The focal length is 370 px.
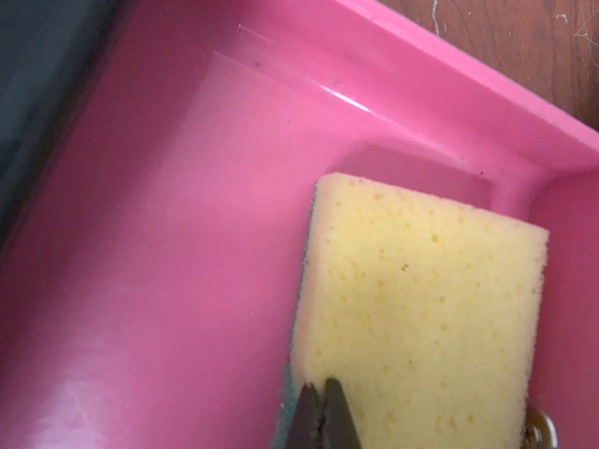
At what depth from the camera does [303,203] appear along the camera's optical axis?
0.124 metres

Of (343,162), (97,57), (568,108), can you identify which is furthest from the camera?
(568,108)

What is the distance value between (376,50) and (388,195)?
0.040m

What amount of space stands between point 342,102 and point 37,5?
0.088 m

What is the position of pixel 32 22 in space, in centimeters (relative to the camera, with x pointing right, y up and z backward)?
(-4.6, 3.3, -6.5)

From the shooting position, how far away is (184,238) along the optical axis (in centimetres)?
11.3

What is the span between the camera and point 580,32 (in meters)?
0.254

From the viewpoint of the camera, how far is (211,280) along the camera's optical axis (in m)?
0.115

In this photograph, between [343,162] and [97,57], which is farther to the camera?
[343,162]

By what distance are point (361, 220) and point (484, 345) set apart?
50 mm

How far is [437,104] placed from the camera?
0.397 feet

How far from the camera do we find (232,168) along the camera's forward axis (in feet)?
0.384

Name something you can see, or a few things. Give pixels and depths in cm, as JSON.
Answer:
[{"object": "yellow sponge", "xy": [424, 315], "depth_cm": 10.5}]

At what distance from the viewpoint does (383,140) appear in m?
0.131

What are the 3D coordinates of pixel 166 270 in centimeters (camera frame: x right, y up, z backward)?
(-3.8, -1.2, -11.2)

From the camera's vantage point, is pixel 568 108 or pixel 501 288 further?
pixel 568 108

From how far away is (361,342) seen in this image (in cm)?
10.0

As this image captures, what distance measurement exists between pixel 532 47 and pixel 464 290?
0.236m
